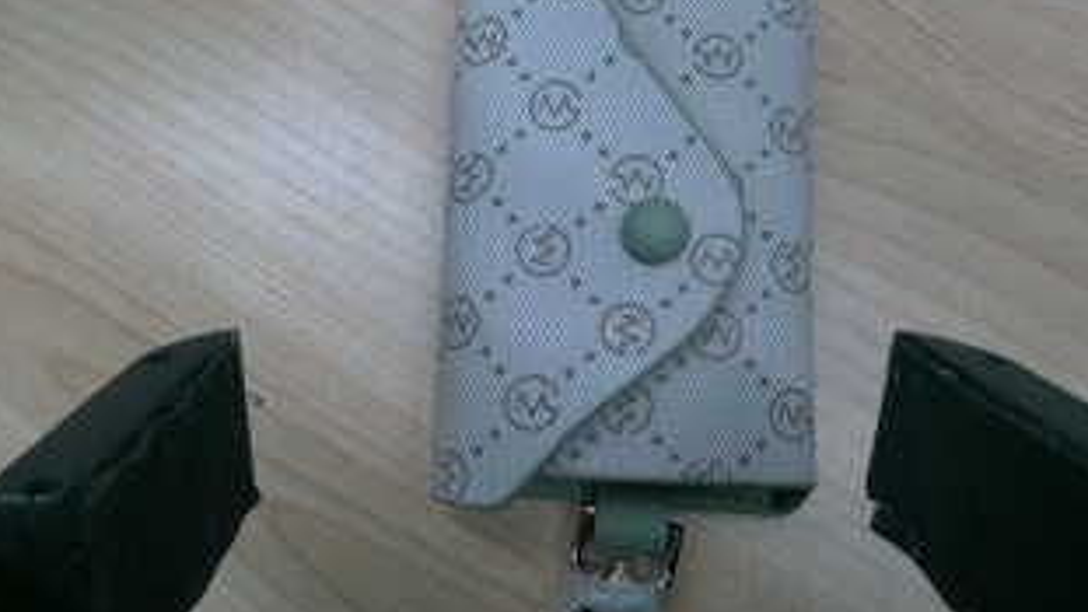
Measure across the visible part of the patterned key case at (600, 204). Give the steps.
True span ≈ 6.2 cm
Endpoints: (447, 201), (811, 209)
Span in the image = sqrt((811 - 447)^2 + (209 - 201)^2) = 364 px
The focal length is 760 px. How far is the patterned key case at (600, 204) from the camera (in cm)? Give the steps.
Depth = focal length * true span / span in the image = 760 * 6.2 / 364 = 12.9 cm
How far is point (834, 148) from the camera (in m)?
0.150
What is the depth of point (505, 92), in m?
0.126
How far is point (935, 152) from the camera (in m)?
0.150
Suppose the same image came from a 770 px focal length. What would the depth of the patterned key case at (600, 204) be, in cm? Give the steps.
Depth = focal length * true span / span in the image = 770 * 6.2 / 364 = 13.1 cm
